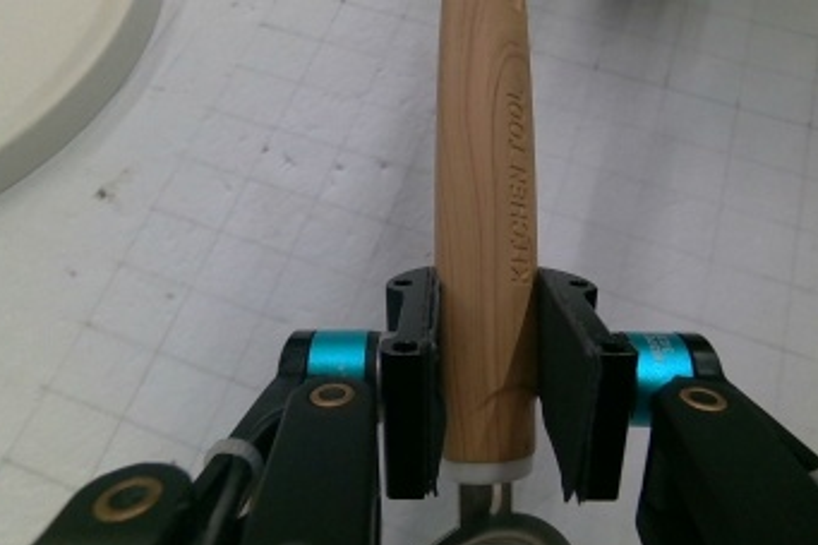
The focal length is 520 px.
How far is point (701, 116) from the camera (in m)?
0.172
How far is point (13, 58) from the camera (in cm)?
16.9
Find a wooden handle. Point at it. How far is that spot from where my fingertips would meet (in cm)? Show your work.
Where the fingertips would meet: at (481, 321), depth ≈ 11.4 cm
Wooden handle: at (483, 90), depth ≈ 9.3 cm
Ahead = object depth − fingertip depth = 9.3 − 11.4 = -2.1 cm
Right of the fingertips ≈ -0.1 cm
Down from the fingertips ≈ -4.3 cm
Straight-line distance = √(ahead² + right² + down²) = √((-2.1)² + (-0.1)² + (-4.3)²) = 4.8 cm
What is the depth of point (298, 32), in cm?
18.5
